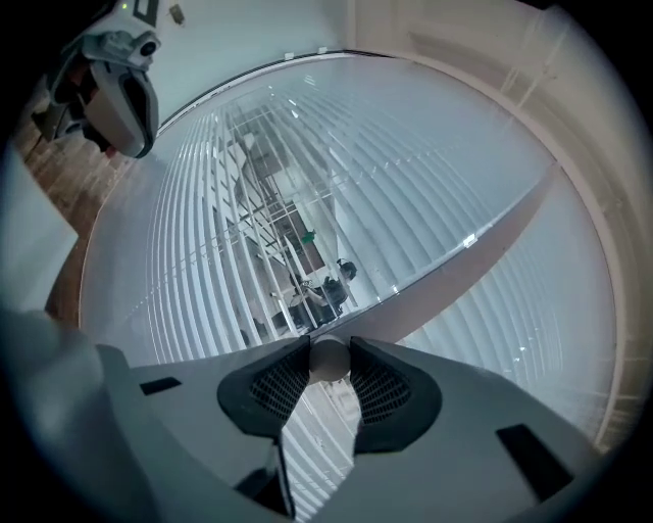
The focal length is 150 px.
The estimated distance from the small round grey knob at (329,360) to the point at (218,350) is 4.8 inches.
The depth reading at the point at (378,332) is 4.3 inches.
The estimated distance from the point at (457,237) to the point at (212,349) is 11.6 inches.
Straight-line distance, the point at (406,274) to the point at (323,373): 4.3 inches.
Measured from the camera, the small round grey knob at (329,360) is 3.8 inches away.
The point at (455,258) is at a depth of 4.7 inches.
